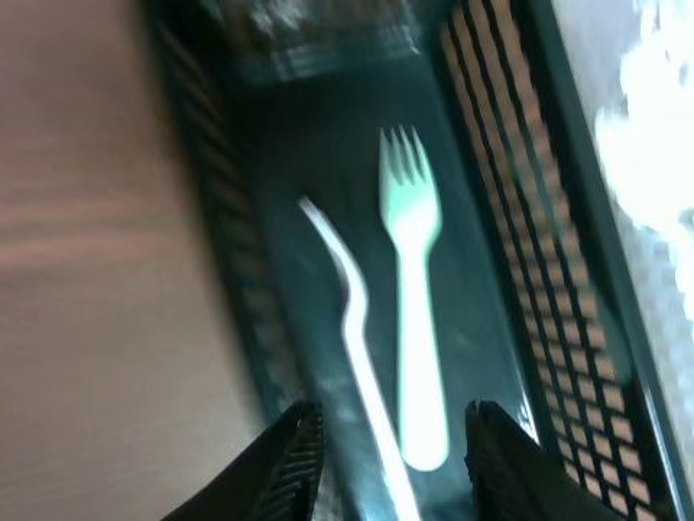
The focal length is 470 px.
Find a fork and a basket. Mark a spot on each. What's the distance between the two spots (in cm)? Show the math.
Fork: at (409, 207), depth ~ 22.9 cm
Basket: at (294, 74), depth ~ 22.2 cm
Gap in the image plane ~ 8.3 cm
Depth gap = 22.9 - 22.2 = 0.7 cm
Distance = sqrt(gap in the image plane**2 + depth gap**2) = sqrt(8.3**2 + 0.7**2) = 8.3 cm
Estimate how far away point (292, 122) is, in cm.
22.2
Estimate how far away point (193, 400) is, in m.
0.216
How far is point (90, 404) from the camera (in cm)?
20.8
